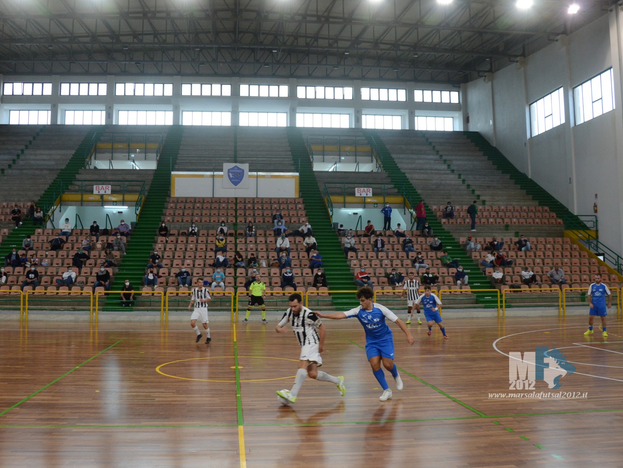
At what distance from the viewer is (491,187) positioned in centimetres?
3369

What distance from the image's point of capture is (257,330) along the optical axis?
16.6m

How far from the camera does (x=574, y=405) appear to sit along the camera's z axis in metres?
7.52

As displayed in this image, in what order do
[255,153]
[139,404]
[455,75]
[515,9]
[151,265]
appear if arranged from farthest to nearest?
[455,75] → [255,153] → [515,9] → [151,265] → [139,404]

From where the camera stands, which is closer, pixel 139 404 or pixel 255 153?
pixel 139 404

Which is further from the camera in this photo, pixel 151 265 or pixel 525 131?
pixel 525 131

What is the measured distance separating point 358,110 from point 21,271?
28.8 meters

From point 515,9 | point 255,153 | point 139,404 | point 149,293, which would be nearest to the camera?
point 139,404

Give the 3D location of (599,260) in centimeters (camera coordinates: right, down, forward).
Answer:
(1447, 130, 2593)

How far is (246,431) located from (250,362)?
4781 mm

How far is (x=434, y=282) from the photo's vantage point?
857 inches

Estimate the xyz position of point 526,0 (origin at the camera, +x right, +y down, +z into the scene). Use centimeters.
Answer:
(967, -1053, 2289)

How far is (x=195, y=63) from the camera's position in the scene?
1514 inches

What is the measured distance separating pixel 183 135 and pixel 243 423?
33.4 metres

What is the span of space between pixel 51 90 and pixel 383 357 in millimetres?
40973

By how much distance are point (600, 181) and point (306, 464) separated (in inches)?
1107

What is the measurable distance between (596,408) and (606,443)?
160 centimetres

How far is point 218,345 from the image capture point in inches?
518

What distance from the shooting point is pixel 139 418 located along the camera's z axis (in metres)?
6.59

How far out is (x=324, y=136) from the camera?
37.3 m

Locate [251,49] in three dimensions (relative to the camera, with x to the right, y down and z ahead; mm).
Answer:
(-4746, -14452, 38561)

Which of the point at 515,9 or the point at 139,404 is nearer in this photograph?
the point at 139,404

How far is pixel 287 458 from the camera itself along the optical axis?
5.31 meters
